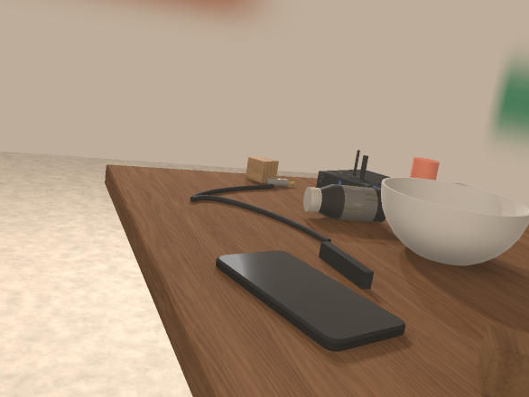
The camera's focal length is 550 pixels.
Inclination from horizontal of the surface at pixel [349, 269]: 89°
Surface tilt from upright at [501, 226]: 7°
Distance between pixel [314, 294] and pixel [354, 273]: 69 mm
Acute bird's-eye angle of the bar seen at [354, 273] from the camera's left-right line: 66°
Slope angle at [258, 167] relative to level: 90°
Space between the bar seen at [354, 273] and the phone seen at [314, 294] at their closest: 24 mm
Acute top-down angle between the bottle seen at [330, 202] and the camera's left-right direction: 12°
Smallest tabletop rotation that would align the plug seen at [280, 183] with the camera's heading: 72°
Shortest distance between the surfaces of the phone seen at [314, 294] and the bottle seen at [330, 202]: 152 mm
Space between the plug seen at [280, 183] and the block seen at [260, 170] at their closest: 5 mm
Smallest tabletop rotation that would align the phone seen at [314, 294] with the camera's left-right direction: 56°
